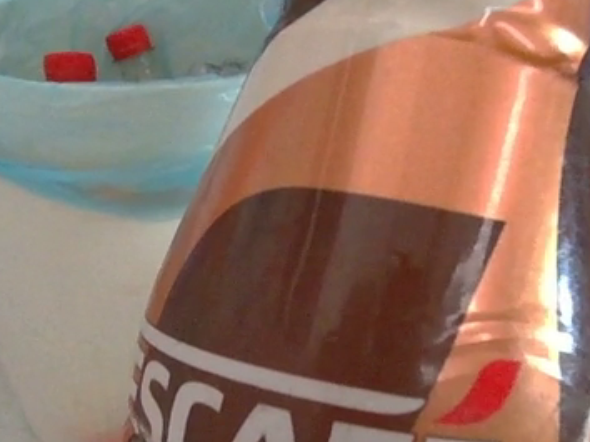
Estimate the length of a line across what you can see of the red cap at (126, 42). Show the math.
True size ≈ 3.1 cm
Edges: (108, 49), (148, 34)
Size in pixels = sqrt((148 - 108)^2 + (49 - 34)^2) = 43 px
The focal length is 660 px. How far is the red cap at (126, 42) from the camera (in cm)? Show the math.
Depth = focal length * true size / size in pixels = 660 * 3.1 / 43 = 47.6 cm
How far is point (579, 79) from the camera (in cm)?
6.2
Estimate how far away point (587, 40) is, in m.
0.063
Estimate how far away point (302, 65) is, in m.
0.062
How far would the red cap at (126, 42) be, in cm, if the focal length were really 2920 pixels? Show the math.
Depth = focal length * true size / size in pixels = 2920 * 3.1 / 43 = 210.5 cm
